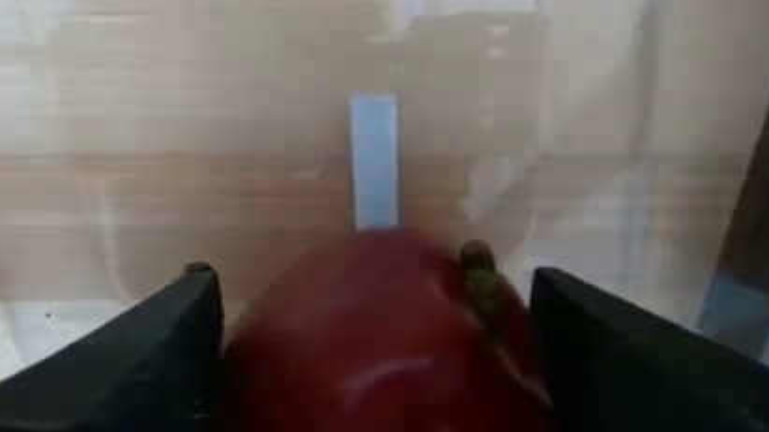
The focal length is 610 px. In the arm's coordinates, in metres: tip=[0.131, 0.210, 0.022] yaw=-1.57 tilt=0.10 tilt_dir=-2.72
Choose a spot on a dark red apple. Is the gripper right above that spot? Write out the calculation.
Dark red apple: pixel (382, 421)
Spot straight below the gripper: (378, 294)
Gap right in the picture ~ -0.003 m
Gap up in the picture ~ 0.000 m
Picture right, in the arm's axes = (cos(yaw), sin(yaw)) = (cos(-1.57), sin(-1.57)) = (0.001, -1.000)
Picture up, in the arm's axes = (-sin(yaw), cos(yaw)) = (1.000, 0.001)
Move = gap right * picture right + gap up * picture up = -0.003 * (0.001, -1.000) + 0.000 * (1.000, 0.001) = (0.000, 0.003) m
Goal = tip + move = (0.131, 0.210) + (0.000, 0.003) = (0.131, 0.213) m
Length of the move = sqrt(0.000**2 + 0.003**2) = 0.003 m
Lined up (within 0.02 m)? 0.003 < 0.02, so yes
